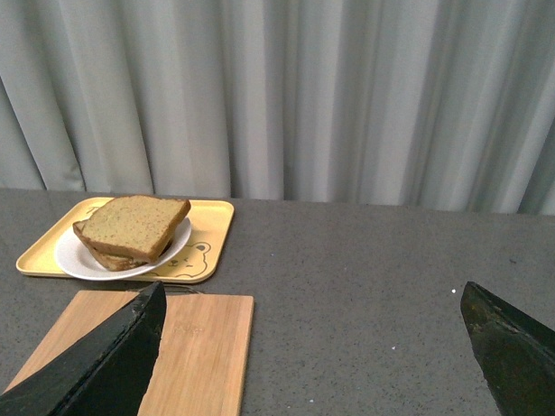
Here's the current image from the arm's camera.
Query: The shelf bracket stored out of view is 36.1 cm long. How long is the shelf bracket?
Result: The shelf bracket is 36.1 cm long.
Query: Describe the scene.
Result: A sandwich sits on a white plate on a yellow tray, at the left of a dark grey surface. A plain wooden board lies in front of it, and pale grey curtains hang behind. Two dark gripper fingers show at the lower edges of the view.
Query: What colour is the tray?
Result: Yellow
Query: What distance is the spot at (359, 137) from the camera at?
Result: approximately 0.686 m
Query: Would you say the plate at (70, 257) sits under 1.2 m away from the camera?
Result: yes
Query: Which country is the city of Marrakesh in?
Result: Marrakesh is in Morocco.
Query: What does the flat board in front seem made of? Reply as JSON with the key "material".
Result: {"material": "wood"}
